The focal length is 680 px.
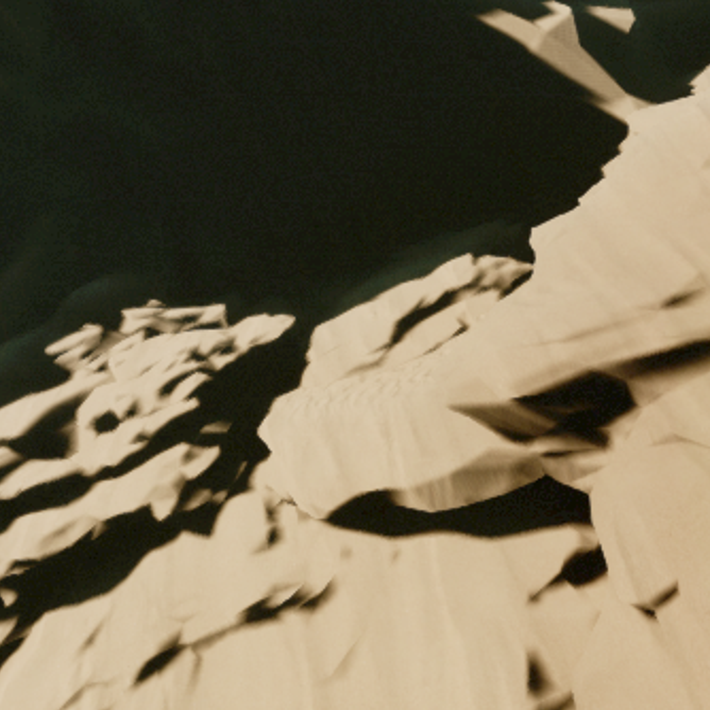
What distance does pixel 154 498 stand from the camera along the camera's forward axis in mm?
12050

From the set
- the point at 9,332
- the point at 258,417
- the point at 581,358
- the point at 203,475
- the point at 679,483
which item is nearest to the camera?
the point at 679,483

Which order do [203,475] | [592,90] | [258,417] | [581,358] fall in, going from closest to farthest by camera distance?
[581,358] → [203,475] → [258,417] → [592,90]

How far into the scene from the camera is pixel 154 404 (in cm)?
1363

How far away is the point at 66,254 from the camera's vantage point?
58.0ft

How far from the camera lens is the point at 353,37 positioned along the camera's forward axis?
54.9ft

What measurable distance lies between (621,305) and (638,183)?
2633 mm

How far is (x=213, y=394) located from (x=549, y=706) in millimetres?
8233

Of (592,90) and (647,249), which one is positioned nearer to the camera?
(647,249)

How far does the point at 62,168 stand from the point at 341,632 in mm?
14573

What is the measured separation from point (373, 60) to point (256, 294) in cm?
672

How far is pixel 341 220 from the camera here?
698 inches

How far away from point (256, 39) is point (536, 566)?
14.7 metres

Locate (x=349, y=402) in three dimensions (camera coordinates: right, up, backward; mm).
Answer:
(-92, -787, -12376)

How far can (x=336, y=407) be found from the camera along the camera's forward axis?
12.4 meters

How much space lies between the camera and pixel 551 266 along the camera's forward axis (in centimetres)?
1085

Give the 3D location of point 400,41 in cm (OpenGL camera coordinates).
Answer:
(117, 807, -1660)

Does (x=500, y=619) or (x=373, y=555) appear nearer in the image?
(x=500, y=619)

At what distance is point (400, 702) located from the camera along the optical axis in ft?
30.2

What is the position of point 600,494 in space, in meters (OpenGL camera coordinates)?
(3.25, -1.78, -9.21)

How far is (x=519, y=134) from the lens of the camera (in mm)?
16061

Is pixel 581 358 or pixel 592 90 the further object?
pixel 592 90

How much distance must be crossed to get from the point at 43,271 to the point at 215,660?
11.3 meters
